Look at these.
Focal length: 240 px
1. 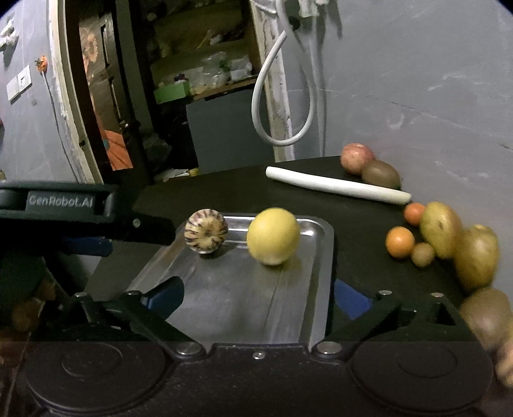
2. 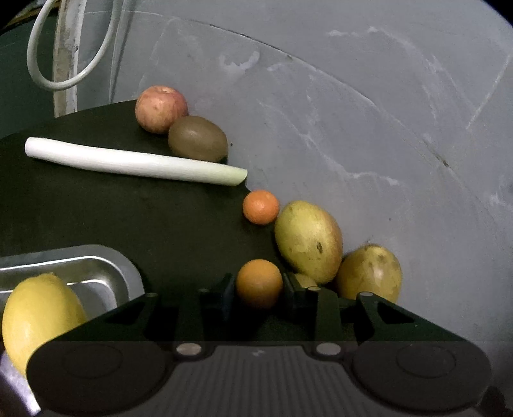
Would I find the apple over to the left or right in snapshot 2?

left

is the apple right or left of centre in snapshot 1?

right

